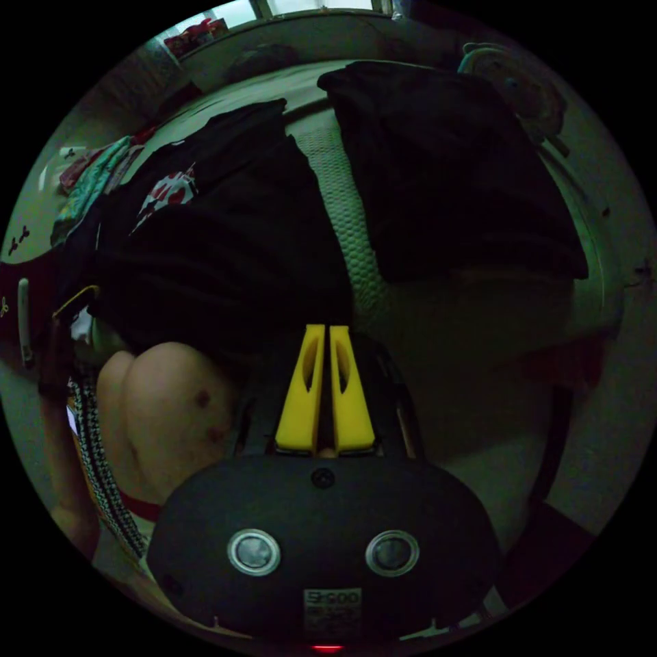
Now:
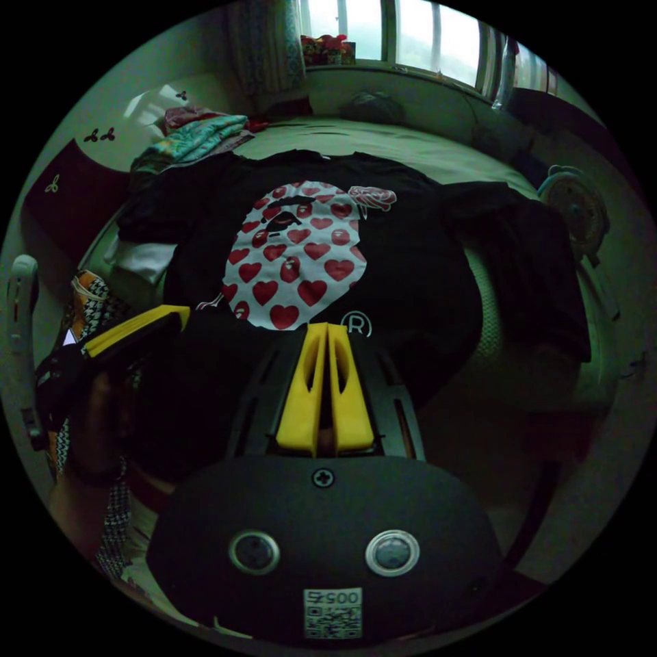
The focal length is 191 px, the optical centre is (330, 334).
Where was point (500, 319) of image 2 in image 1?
[358, 182]
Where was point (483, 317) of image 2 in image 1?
[324, 189]
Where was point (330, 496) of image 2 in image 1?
on the gripper
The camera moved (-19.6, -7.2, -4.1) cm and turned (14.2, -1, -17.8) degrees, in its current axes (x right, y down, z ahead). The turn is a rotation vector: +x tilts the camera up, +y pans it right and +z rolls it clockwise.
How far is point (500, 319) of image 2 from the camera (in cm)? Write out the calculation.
Same point in image 1: (358, 182)
Lens distortion: too large to triangulate
Estimated depth ≈ 23.1 cm
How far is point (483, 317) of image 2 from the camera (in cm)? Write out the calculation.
Same point in image 1: (324, 189)
Lens distortion: too large to triangulate
Estimated depth ≈ 23.6 cm
